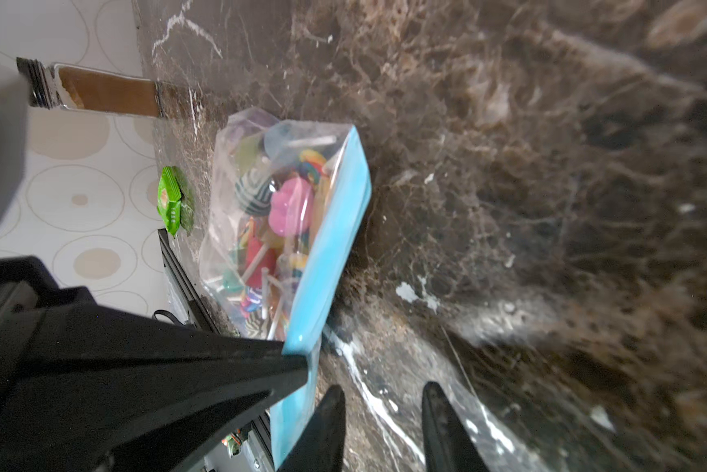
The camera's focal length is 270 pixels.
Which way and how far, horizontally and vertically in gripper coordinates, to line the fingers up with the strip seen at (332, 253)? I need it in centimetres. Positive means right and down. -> [-1.8, -4.2]
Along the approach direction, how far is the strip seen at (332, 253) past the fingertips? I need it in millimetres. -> 21
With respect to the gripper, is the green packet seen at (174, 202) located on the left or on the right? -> left
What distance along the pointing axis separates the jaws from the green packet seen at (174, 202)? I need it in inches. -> 10.5
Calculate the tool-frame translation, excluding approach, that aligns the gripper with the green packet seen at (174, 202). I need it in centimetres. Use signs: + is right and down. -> [-26.8, 2.4]
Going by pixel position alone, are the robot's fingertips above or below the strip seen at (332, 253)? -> below
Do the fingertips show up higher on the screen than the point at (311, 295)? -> no
